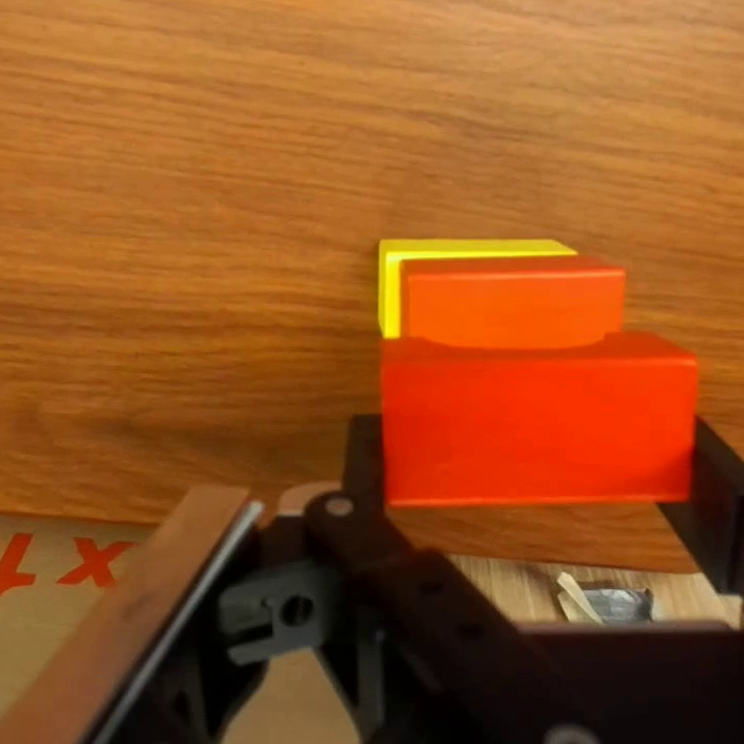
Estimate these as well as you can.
- How long is the plain orange block at 518,425, as best you can tell? Use a full sentence.
- The longest measurement of the plain orange block at 518,425 is around 6.1 centimeters.
- The plain orange block at 518,425 less wide than 7 centimeters?
- yes
- Need depth of the plain orange block at 518,425 from the camera. Use a full sentence.
- The distance between the lens and the plain orange block at 518,425 is 14.9 centimeters.
